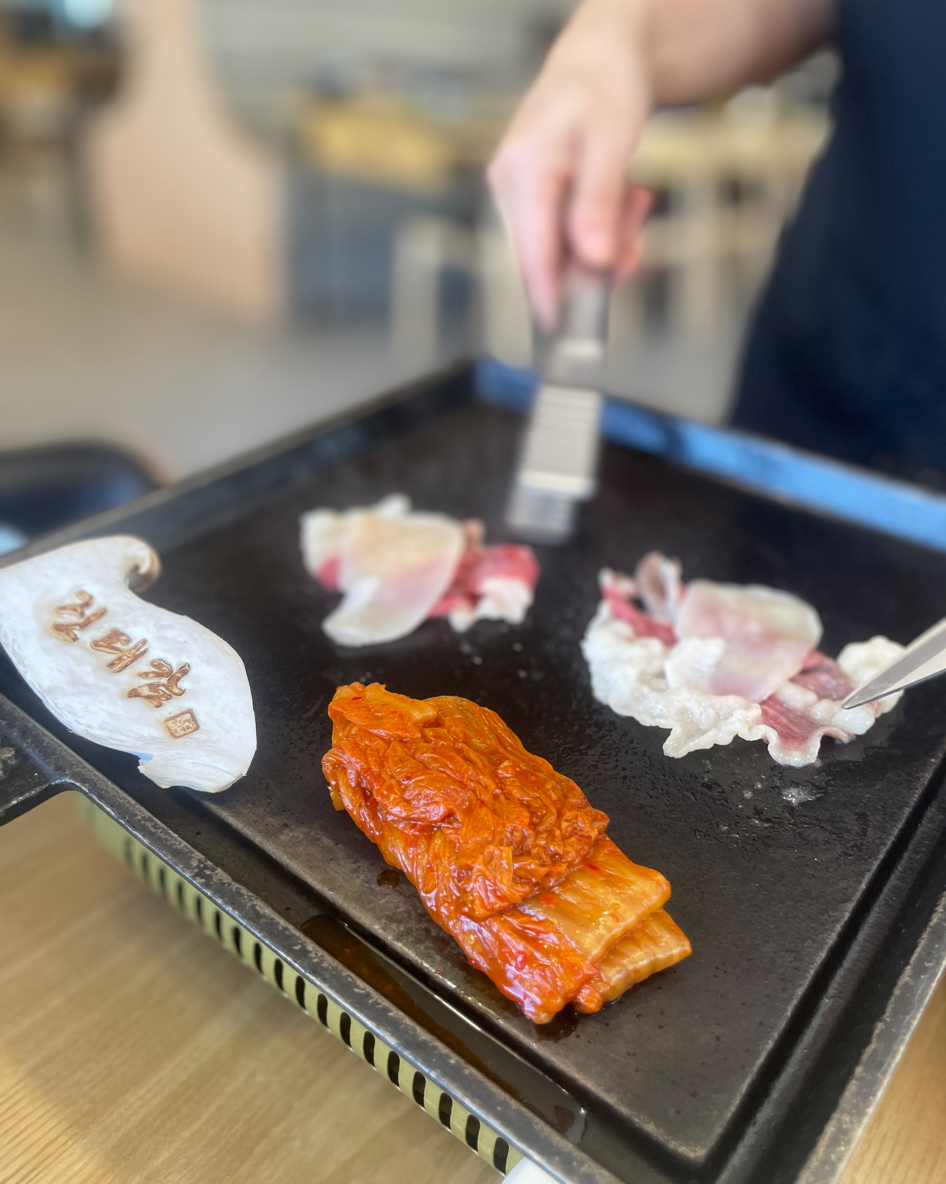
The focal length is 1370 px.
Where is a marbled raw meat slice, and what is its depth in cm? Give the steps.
Pixel: (695, 668)
Endpoints: (584, 642), (894, 703)
Size in the image = sqrt((894 - 584)^2 + (703 - 642)^2) = 316 px
True size: about 12.0 cm
Depth = focal length * true size / size in the image = 1370 * 12.0 / 316 = 52.0 cm
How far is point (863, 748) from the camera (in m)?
0.496
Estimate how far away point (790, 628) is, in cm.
54.9
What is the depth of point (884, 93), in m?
0.667
